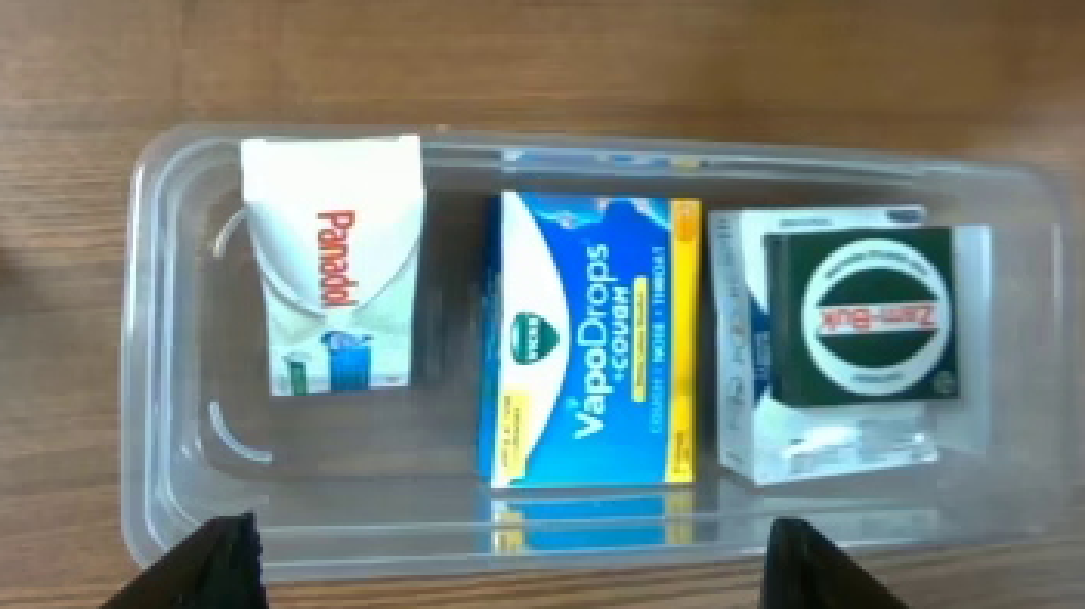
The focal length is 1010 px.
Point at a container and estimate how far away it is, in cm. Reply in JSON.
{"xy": [347, 462], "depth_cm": 39.0}
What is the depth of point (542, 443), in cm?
37.4
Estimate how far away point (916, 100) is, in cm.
45.7
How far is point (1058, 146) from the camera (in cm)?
47.4
